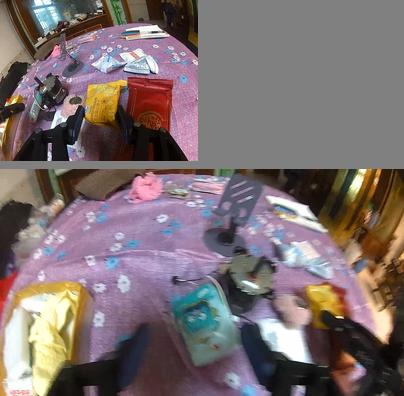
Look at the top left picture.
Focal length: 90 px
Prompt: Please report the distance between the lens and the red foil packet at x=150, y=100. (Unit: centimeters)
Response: Its depth is about 11.4 centimeters.

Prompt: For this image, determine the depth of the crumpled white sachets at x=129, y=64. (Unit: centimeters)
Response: 19.1 centimeters from the camera.

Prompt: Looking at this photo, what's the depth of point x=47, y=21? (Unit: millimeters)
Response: The depth is 1087 millimeters.

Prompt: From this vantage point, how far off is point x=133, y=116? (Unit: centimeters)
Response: Somewhere near 10.7 centimeters.

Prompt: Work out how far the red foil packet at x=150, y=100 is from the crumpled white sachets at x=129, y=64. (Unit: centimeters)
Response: About 10.0 centimeters apart.

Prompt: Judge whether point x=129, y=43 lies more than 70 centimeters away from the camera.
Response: No

